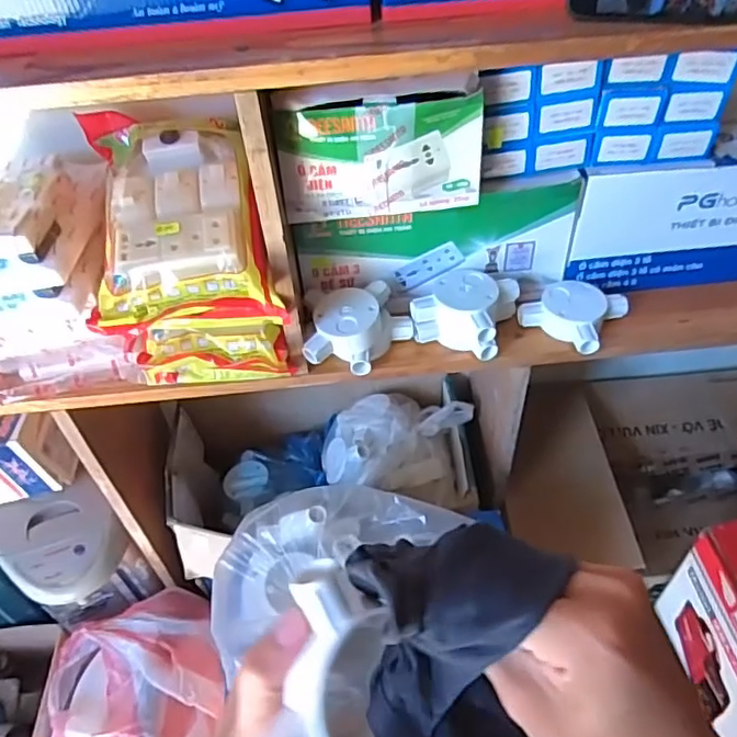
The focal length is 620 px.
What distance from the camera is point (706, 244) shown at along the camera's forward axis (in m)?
0.654

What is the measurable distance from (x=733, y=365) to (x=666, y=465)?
0.703 ft

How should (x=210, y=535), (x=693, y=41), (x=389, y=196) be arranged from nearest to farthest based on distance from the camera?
(x=693, y=41) → (x=389, y=196) → (x=210, y=535)

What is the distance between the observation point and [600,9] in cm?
43.3

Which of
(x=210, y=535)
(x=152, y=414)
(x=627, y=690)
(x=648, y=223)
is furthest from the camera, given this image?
(x=152, y=414)

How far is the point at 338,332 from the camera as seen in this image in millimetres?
598

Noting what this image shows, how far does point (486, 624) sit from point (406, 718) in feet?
0.193

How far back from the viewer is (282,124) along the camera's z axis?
486 millimetres

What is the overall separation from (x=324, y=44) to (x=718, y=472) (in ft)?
2.671

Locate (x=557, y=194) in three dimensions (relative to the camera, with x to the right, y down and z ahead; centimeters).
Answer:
(18.1, -16.6, 59.3)

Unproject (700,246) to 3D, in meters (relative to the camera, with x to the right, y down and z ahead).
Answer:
(0.350, -0.129, 0.656)

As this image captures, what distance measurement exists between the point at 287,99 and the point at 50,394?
38.1cm

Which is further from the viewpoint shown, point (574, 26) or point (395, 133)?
point (395, 133)

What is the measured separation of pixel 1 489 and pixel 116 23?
620 millimetres

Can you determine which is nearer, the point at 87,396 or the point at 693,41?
the point at 693,41

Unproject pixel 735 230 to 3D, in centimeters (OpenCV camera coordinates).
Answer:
(38.2, -14.3, 64.7)

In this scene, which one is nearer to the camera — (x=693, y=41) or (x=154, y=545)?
(x=693, y=41)

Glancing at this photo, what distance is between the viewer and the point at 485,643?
231 mm

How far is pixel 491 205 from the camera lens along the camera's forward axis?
0.589 m

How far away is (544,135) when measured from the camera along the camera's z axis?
1.833 ft

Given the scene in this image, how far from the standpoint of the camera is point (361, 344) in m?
0.603

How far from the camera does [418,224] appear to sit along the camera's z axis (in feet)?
1.964

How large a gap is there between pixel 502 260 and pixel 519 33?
0.232 metres
